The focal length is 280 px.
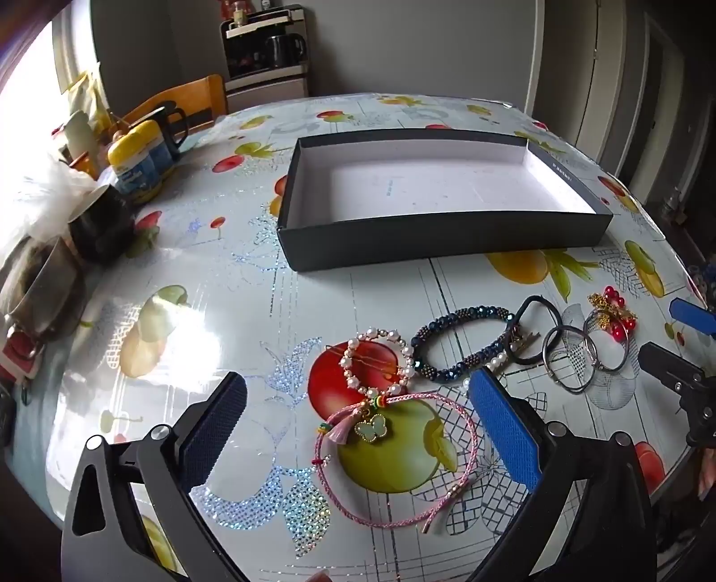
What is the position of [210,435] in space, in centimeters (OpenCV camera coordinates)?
(-5.0, 4.7, 7.5)

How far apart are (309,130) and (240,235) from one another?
0.271 meters

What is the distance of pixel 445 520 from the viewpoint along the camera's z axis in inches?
3.71

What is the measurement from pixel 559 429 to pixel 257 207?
285 mm

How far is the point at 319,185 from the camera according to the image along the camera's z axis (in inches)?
10.32

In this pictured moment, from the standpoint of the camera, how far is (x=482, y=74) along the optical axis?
1.041 m

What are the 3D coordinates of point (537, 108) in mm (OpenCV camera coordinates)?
(1322, -1387, 1356)

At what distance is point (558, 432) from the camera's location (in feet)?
0.199

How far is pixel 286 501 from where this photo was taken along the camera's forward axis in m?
0.104

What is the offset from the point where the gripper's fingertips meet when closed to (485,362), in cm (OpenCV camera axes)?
(7.3, 0.3, 1.1)

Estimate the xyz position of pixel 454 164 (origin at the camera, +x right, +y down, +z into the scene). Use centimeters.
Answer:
(11.2, -15.3, 28.1)

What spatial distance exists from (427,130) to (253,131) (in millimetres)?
335

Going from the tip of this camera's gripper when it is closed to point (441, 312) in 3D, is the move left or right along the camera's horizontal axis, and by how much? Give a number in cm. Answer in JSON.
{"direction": "right", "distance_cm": 5.3}

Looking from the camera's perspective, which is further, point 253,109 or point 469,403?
point 253,109

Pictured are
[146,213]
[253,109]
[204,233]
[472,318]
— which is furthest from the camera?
[253,109]

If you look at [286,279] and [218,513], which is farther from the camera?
[286,279]

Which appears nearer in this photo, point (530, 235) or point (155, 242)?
point (530, 235)

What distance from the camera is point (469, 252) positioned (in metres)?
0.195

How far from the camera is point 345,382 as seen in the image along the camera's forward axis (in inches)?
5.66

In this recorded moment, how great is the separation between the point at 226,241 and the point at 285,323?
0.373 ft

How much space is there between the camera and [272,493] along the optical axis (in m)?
0.107

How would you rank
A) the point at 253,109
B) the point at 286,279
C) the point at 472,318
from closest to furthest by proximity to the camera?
the point at 472,318 < the point at 286,279 < the point at 253,109

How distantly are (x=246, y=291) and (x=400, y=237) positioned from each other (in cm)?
11.5

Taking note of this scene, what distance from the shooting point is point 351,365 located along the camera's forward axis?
5.67 inches

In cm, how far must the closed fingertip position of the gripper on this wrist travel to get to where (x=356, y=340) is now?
2.2

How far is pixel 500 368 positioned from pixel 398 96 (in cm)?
64.7

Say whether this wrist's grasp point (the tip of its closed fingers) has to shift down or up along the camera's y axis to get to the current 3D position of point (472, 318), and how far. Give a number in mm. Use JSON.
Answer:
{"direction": "up", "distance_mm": 21}
